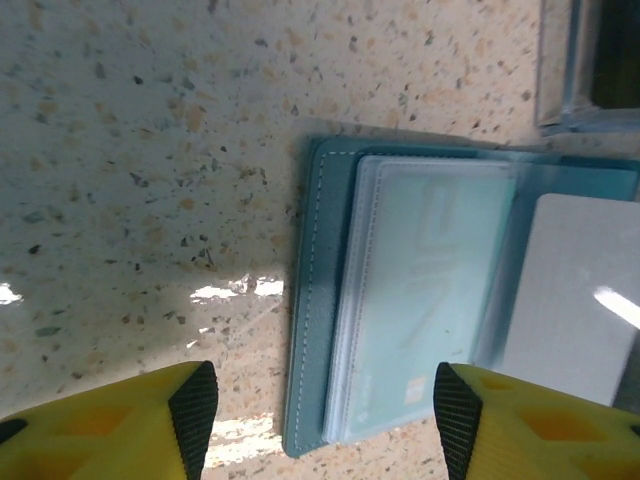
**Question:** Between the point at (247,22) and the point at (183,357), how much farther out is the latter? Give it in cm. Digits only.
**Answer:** 2.0

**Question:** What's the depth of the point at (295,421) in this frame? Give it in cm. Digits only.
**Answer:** 12.3

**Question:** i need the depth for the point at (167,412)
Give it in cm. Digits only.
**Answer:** 6.7

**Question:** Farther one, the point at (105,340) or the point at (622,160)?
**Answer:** point at (622,160)

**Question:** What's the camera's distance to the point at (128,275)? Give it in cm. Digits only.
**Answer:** 9.3

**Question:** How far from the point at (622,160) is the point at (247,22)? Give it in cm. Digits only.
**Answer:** 16.8

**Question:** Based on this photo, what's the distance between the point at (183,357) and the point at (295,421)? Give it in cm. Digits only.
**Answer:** 4.2

